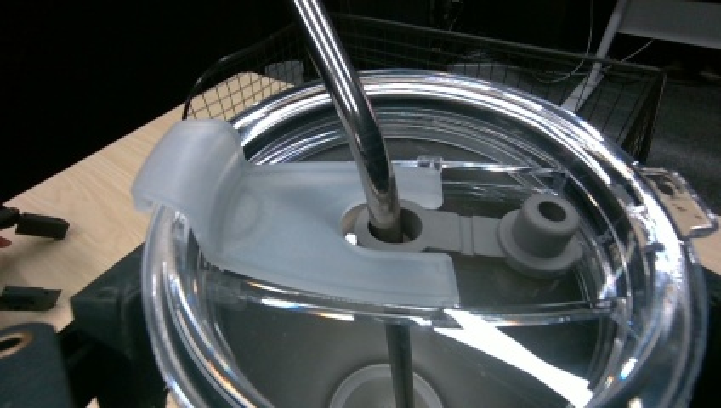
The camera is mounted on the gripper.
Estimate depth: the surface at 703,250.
roughly 33.9 cm
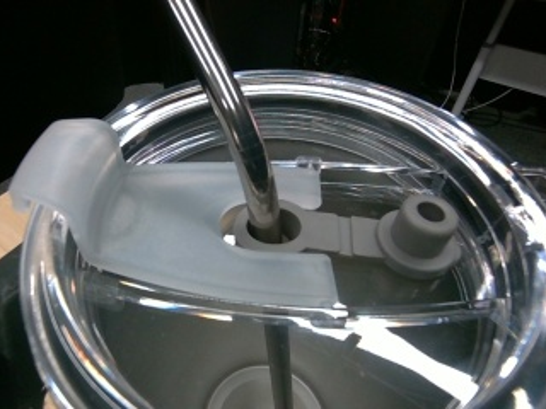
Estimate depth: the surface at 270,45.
roughly 149.0 cm
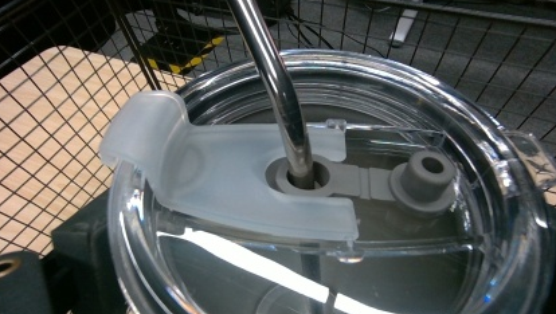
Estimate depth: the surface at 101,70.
roughly 37.7 cm
